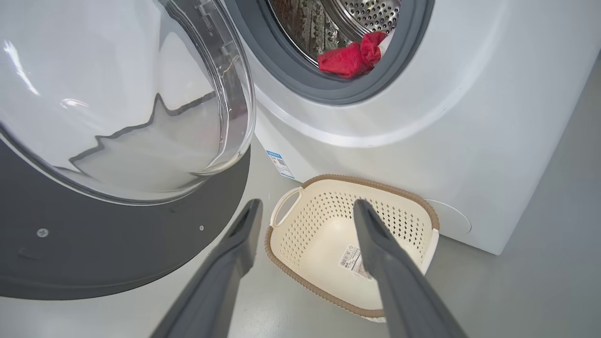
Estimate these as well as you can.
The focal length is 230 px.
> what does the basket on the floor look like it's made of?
it looks like it's made of plastic.
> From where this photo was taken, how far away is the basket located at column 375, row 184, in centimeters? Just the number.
44.6
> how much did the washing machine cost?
i can't tell the price of the washing machine from a photo.
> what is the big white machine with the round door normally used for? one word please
laundry
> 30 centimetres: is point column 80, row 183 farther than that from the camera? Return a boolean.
False
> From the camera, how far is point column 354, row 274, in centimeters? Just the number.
48.4
